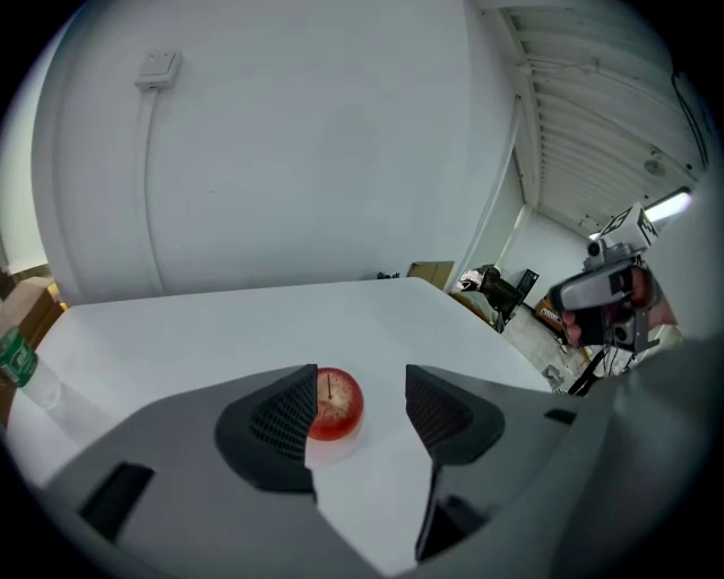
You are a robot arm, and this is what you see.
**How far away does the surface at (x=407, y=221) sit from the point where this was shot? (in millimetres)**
714

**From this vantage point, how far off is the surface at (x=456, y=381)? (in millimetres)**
62

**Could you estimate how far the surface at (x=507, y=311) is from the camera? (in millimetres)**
1496

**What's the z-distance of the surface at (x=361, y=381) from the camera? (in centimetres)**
25.1

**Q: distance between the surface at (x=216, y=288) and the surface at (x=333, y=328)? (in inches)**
13.5

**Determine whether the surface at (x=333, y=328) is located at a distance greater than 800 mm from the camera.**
Nope.

